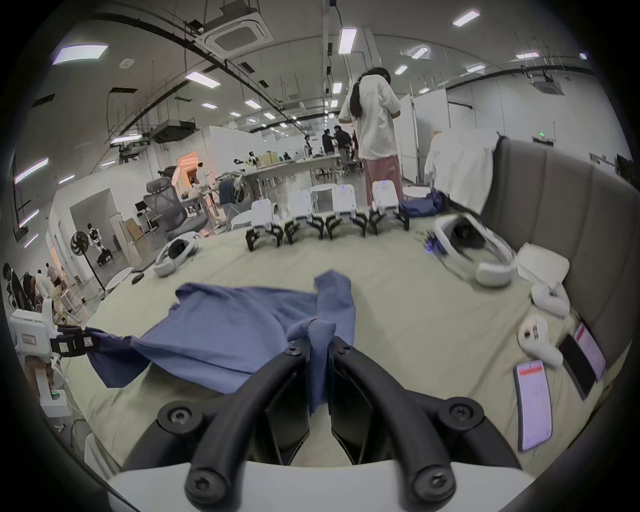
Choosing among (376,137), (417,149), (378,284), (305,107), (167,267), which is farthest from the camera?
(305,107)

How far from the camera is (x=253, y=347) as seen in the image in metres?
0.300

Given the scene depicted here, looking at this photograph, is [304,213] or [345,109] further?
[345,109]

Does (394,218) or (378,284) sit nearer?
(378,284)

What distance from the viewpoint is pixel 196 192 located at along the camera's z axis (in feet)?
7.207

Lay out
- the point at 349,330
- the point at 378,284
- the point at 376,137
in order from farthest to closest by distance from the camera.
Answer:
1. the point at 376,137
2. the point at 378,284
3. the point at 349,330

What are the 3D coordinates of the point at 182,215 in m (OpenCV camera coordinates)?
(-1.858, -0.554, 2.075)

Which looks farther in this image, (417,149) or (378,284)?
(417,149)

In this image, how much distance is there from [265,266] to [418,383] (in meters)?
0.544

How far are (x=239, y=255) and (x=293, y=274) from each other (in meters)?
0.324

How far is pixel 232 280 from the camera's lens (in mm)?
576

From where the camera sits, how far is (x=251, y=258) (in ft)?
2.265

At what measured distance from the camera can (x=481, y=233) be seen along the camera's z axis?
371mm

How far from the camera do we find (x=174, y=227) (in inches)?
76.49

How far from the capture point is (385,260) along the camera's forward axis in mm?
523

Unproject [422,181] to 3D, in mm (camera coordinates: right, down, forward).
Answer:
(2001, -1461, 3187)

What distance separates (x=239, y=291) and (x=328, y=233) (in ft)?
1.405

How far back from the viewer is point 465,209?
64.3cm

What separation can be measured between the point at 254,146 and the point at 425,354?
8.611m

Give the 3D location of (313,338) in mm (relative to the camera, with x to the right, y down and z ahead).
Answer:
(-4, 46, 100)

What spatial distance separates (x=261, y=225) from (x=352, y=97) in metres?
1.097

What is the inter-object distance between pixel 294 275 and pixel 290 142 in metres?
7.523

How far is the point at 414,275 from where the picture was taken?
0.441m
